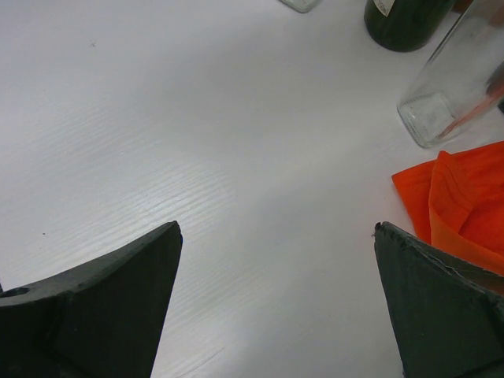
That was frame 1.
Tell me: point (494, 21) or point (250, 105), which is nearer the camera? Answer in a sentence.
Point (494, 21) is the nearer one.
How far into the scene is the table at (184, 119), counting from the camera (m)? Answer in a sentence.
I'd say 0.311 metres.
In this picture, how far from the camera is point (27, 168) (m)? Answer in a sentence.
I'd estimate 0.302 metres.
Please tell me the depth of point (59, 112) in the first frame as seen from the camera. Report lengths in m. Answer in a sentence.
It's roughly 0.316 metres from the lens.
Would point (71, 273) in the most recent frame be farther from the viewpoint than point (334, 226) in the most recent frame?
nope
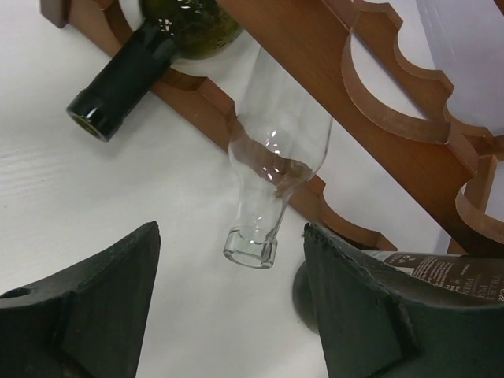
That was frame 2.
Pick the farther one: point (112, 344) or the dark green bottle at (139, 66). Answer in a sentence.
The farther one is the dark green bottle at (139, 66).
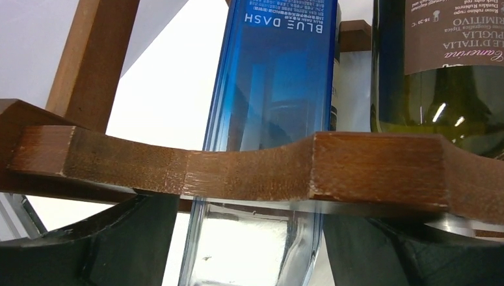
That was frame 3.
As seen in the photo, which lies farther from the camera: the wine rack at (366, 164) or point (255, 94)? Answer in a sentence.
It would be point (255, 94).
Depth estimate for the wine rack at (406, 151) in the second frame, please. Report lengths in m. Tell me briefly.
0.174 metres or so.
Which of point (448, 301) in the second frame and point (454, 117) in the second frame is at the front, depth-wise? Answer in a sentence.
The nearer one is point (448, 301) in the second frame.
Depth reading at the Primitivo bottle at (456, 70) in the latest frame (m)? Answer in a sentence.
It's roughly 0.129 metres from the lens.
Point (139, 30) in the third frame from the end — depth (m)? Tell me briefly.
Roughly 0.341 metres.
